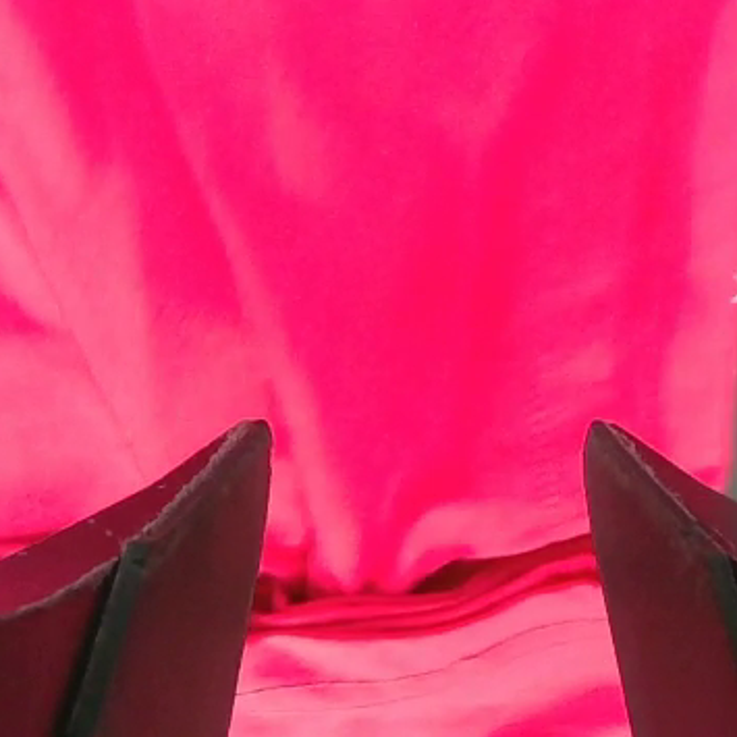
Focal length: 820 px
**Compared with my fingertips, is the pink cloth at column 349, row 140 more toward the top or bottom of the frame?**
top

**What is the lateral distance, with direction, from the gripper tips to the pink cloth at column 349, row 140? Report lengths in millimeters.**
16 millimetres left

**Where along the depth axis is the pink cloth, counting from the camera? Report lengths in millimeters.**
approximately 172 millimetres

